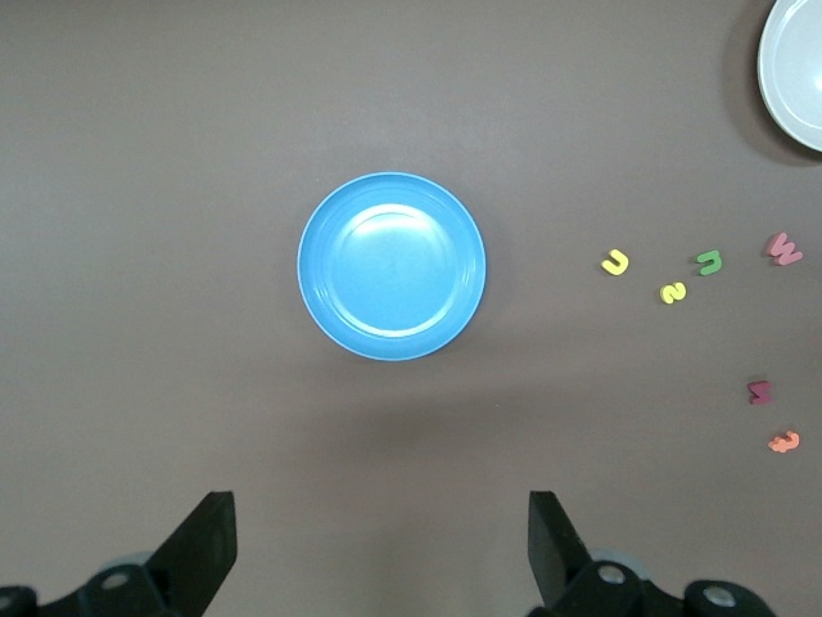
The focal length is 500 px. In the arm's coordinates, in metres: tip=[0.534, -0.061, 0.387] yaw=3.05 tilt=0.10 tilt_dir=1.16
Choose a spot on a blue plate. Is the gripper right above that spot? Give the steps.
Blue plate: pixel (392, 253)
Spot straight below the gripper: (416, 307)
Error right in the picture: about -0.026 m
Error up in the picture: about 0.058 m
Picture right, in the arm's axes = (cos(yaw), sin(yaw)) = (cos(3.05), sin(3.05)) = (-0.996, 0.091)
Picture up, in the arm's axes = (-sin(yaw), cos(yaw)) = (-0.091, -0.996)
Move = error right * picture right + error up * picture up = -0.026 * (-0.996, 0.091) + 0.058 * (-0.091, -0.996) = (0.021, -0.060) m
Target = tip + move = (0.534, -0.061) + (0.021, -0.060) = (0.555, -0.121) m
Distance to move = sqrt(0.021^2 + (-0.060)^2) = 0.064 m
Lined up (within 0.02 m)? 0.064 >= 0.02, so no
